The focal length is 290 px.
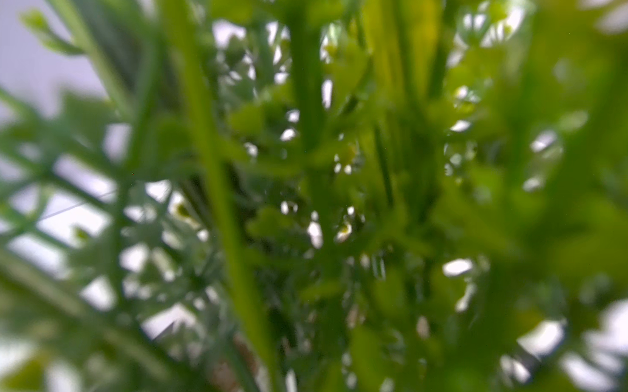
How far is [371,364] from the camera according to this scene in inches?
3.05

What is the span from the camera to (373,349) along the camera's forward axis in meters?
0.076

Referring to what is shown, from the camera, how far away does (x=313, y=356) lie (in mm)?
86

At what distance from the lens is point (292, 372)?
0.090m

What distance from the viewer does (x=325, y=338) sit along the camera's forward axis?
8.5 centimetres

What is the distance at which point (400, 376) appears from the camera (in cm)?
7.4

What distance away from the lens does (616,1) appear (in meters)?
0.035

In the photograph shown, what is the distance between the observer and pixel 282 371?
0.291 ft
